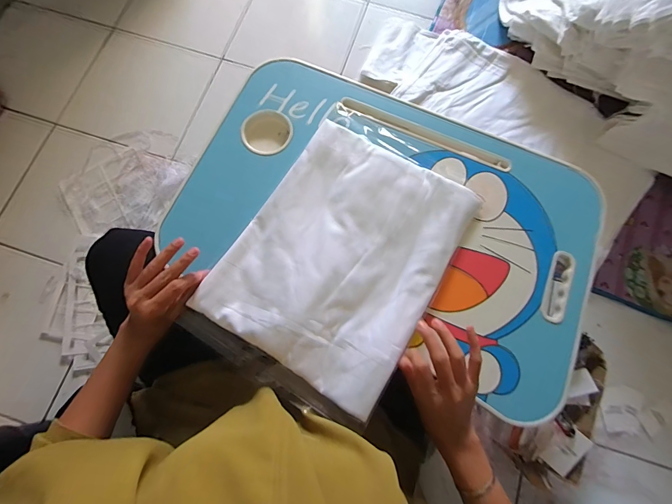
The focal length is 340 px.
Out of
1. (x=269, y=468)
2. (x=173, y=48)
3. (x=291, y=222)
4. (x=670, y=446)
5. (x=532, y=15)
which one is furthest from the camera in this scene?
(x=173, y=48)

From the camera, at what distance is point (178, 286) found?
0.396 meters

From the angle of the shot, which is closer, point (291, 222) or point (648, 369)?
point (291, 222)

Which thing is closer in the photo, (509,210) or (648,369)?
(509,210)

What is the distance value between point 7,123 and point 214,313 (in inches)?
32.89

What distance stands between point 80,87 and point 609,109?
126.5cm

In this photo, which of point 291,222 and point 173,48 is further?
point 173,48

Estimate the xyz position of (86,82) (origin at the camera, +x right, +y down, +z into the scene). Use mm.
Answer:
(-622, -423, 846)

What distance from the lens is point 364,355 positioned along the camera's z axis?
417 mm

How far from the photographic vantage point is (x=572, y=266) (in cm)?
48.8

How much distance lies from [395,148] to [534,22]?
565mm

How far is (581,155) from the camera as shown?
78.8 cm

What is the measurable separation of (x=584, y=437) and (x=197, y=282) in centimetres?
69.5

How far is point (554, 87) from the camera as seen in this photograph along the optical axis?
2.724 feet

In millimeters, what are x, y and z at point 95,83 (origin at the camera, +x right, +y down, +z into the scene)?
(-600, -421, 847)

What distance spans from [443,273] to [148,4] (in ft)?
3.496

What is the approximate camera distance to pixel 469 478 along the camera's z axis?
385 mm

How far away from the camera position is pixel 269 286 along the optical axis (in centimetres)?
43.9

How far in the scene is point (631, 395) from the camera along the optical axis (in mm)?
688

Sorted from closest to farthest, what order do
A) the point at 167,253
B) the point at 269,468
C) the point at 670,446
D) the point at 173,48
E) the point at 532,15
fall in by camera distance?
the point at 269,468 → the point at 167,253 → the point at 670,446 → the point at 532,15 → the point at 173,48

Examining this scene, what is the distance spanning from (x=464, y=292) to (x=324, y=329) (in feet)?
0.656

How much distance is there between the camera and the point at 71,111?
32.76 inches

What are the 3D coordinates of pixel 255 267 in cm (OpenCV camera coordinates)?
(-10.7, 2.1, 45.1)
